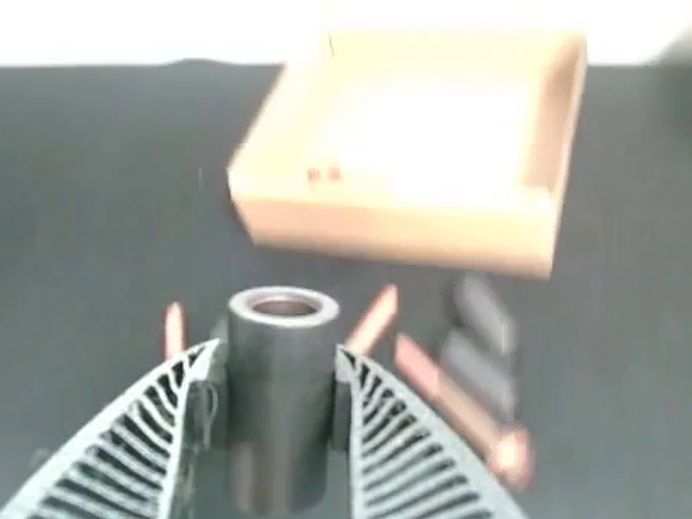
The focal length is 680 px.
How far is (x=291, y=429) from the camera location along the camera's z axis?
0.12 meters

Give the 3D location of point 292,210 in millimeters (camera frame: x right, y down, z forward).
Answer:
(-27, -24, 342)

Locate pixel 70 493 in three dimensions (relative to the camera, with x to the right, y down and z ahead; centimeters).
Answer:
(-3.5, 3.0, 8.5)

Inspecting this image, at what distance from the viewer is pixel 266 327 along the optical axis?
112mm

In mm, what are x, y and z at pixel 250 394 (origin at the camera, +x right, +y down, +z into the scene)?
(-17, 23, 117)

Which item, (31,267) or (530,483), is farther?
(31,267)

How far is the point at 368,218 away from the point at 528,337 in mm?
91

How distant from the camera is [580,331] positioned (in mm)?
311

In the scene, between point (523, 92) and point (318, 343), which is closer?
point (318, 343)

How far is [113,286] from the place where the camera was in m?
0.39

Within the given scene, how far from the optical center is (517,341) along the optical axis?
313 millimetres

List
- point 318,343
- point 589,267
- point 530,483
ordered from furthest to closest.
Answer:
point 589,267, point 530,483, point 318,343

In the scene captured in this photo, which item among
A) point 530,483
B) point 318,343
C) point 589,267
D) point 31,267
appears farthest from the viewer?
point 31,267

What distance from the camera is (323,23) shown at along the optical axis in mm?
418

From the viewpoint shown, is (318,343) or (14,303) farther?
(14,303)

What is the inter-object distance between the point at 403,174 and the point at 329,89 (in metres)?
0.09

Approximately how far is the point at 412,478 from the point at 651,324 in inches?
9.66

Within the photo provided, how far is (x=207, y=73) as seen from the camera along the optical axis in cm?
51.7

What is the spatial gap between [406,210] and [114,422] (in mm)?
231

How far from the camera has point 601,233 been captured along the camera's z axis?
0.34 meters

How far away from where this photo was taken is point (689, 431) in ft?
0.90

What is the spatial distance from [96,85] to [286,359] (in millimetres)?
489

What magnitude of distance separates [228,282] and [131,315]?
5.6cm
